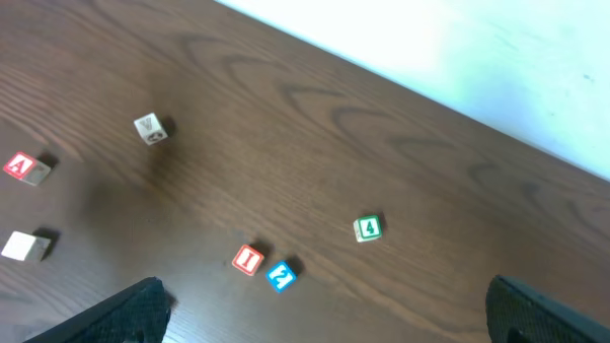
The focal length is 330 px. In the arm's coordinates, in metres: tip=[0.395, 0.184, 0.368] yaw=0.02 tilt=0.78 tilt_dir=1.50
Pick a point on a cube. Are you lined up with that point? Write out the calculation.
Cube: at (368, 229)
Going straight down, the gripper lands at: (297, 300)
Error right in the image ≈ 0.094 m
Error up in the image ≈ 0.092 m
Image right, in the arm's axes = (cos(yaw), sin(yaw)) = (cos(0.02), sin(0.02)) = (1.000, 0.020)
Image up, in the arm's axes = (-sin(yaw), cos(yaw)) = (-0.020, 1.000)
Move = error right × image right + error up × image up = 0.094 × (1.000, 0.020) + 0.092 × (-0.020, 1.000) = (0.092, 0.094) m
Goal = tip + move = (0.395, 0.184) + (0.092, 0.094) = (0.487, 0.278) m
Length of the move = √(0.092² + 0.094²) = 0.132 m
Lined up (within 0.02 m)? 0.132 ≥ 0.02, so no
